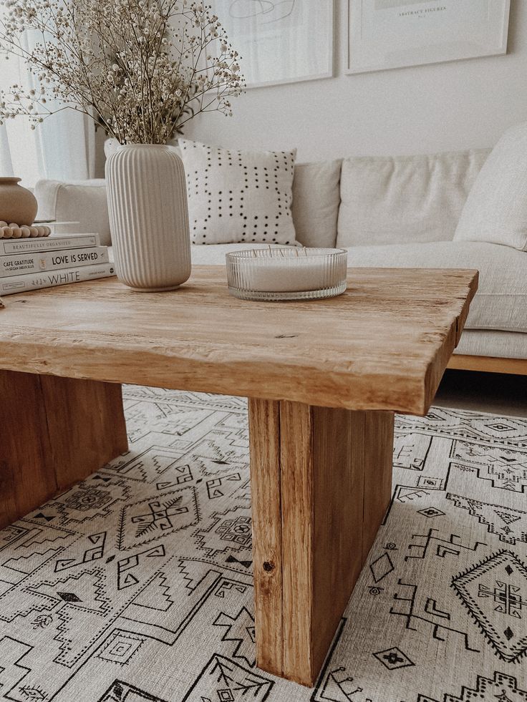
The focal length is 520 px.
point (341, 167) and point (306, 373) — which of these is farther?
point (341, 167)

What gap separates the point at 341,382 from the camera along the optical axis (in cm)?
46

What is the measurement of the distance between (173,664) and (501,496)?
0.73 metres

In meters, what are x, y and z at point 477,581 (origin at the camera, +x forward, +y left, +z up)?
(0.82, -0.34, -0.36)

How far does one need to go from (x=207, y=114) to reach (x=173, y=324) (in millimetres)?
2517

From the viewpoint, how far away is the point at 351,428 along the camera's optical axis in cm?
74

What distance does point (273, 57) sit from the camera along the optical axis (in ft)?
8.54

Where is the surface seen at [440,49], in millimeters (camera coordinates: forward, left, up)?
(2322, -786, 1340)

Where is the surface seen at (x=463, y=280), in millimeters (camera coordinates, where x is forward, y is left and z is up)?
(939, -359, 126)

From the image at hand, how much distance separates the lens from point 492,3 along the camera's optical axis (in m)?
2.19

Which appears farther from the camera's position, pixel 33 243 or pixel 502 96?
pixel 502 96

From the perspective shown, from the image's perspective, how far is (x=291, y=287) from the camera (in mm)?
785

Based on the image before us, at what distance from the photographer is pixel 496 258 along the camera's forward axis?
4.95 feet

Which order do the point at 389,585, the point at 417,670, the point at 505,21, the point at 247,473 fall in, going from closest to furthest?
the point at 417,670, the point at 389,585, the point at 247,473, the point at 505,21

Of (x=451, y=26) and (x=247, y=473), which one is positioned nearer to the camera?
(x=247, y=473)

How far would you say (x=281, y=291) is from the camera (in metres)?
0.79

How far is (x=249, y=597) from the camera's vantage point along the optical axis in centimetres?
80

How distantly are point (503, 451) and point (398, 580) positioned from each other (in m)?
0.59

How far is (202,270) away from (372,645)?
0.85 meters

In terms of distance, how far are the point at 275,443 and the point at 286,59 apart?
99.0 inches

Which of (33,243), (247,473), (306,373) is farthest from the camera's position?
(247,473)

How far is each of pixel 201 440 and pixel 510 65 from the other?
6.85 ft

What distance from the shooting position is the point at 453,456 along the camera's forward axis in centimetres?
126
